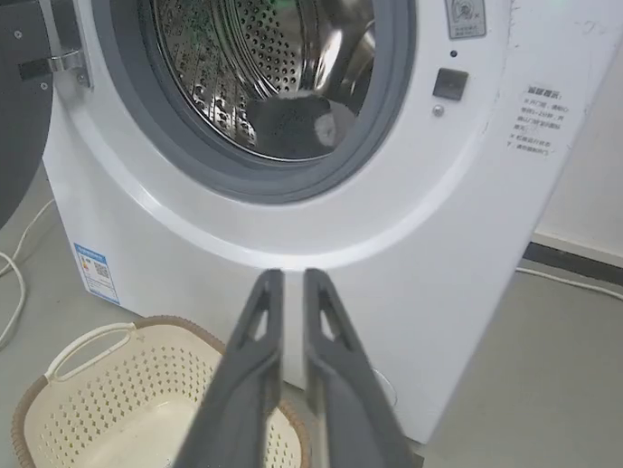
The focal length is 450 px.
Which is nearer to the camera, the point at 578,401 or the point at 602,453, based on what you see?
the point at 602,453

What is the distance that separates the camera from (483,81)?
0.347 metres

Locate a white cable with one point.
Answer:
(19,308)

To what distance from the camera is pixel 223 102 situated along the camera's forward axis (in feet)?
2.056

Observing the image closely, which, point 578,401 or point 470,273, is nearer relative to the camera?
point 470,273

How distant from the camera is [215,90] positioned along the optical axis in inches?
24.63

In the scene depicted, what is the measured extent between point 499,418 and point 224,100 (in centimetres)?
61.6

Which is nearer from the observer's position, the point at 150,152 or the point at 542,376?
the point at 150,152

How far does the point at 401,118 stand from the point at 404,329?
0.743 ft

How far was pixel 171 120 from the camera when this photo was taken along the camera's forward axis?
21.13 inches

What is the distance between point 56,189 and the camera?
62.4 cm

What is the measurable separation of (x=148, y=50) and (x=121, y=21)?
5.1 centimetres

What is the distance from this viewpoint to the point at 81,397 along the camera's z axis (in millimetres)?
523

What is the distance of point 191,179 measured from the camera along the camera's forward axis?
53.1 cm

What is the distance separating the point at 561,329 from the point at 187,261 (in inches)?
26.54

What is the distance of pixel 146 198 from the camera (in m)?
0.569

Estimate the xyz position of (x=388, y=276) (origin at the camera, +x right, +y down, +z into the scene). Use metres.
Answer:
(0.077, 0.044, 0.458)

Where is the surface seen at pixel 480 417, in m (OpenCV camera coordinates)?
(0.250, 0.273, 0.659)
